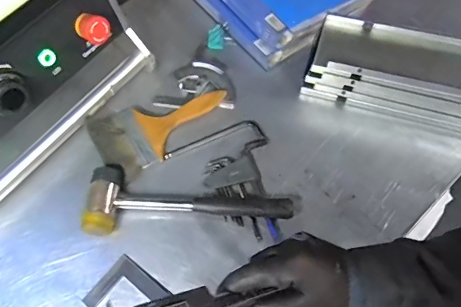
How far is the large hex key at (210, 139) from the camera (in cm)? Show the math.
Endpoints: (165, 160), (258, 123)
Actual size ≈ 16.1 cm
Size in pixels = √((258 − 165)² + (160 − 123)²) = 100 px
Focal length ≈ 400 px
Distance = focal length × actual size ÷ size in pixels = 400 × 16.1 ÷ 100 = 64.4 cm
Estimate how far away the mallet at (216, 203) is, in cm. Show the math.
Endpoints: (86, 199), (297, 199)
Actual size ≈ 30.8 cm
Size in pixels = 297 − 86 = 211 px
Distance = focal length × actual size ÷ size in pixels = 400 × 30.8 ÷ 211 = 58.4 cm
